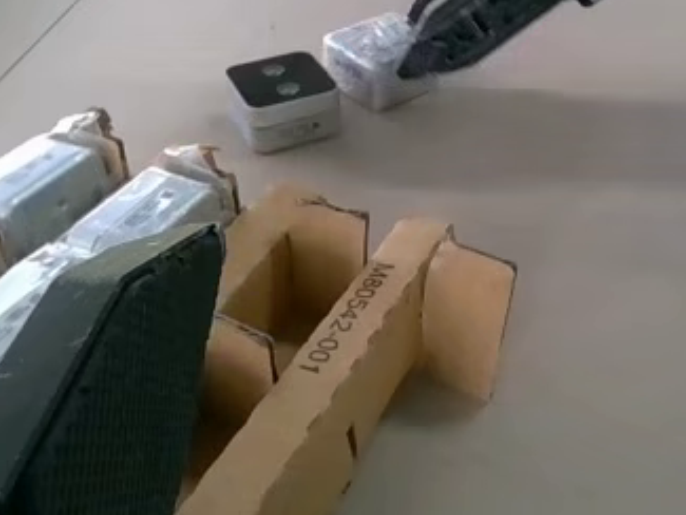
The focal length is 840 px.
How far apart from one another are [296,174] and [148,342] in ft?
0.81

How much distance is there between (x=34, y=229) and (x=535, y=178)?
0.18 meters

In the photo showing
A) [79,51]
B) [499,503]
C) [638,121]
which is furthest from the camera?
[79,51]

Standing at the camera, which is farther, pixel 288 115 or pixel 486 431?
pixel 288 115

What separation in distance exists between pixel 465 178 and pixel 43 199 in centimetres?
15.1

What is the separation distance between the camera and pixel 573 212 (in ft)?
0.98

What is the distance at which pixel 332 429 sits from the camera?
0.20 m

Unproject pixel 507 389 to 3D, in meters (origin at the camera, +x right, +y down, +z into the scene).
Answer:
(0.048, 0.038, 0.241)

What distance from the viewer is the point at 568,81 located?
0.37 m

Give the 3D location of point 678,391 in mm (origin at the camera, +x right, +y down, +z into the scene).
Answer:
(97, 39, 235)

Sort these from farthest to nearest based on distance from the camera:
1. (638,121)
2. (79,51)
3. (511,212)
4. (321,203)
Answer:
(79,51) → (638,121) → (511,212) → (321,203)

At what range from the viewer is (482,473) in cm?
22.0

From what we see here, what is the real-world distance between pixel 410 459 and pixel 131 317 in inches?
6.27

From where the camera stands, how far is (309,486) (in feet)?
0.64

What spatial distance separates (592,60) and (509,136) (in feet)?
0.26

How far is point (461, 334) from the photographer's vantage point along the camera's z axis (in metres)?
0.23

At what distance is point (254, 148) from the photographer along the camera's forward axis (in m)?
0.34

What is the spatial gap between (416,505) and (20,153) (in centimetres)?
15.7

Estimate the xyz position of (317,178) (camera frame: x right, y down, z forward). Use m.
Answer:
(-0.009, -0.031, 0.324)

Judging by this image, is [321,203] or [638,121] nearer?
[321,203]

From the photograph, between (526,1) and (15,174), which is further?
(526,1)

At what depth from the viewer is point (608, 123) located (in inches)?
13.37

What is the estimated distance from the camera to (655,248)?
11.09 inches
